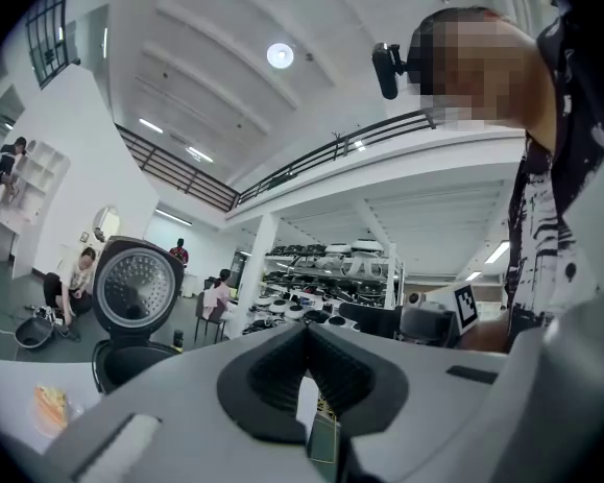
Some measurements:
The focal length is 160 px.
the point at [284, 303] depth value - 219 cm
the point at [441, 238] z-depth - 261 cm
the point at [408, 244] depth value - 328 cm
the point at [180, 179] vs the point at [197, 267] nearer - the point at [180, 179]
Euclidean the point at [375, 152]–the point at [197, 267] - 574 cm
